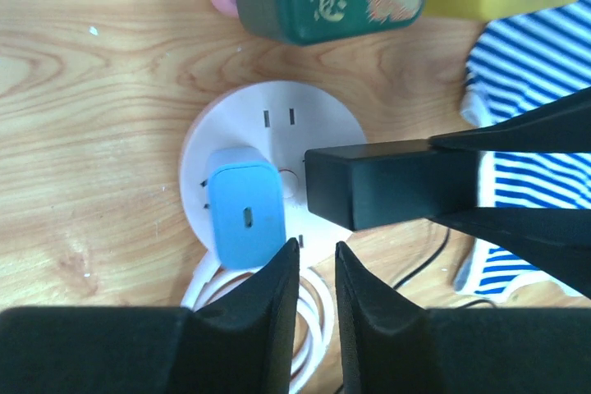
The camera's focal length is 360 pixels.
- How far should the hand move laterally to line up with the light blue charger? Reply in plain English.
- Looks like 2.6 centimeters left.
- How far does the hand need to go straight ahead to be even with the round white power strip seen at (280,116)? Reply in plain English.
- 5.9 centimeters in the pointing direction.
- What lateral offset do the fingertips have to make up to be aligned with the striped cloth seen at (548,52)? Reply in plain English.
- Close to 16.2 centimeters right.
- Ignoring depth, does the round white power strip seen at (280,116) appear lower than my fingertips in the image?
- No.
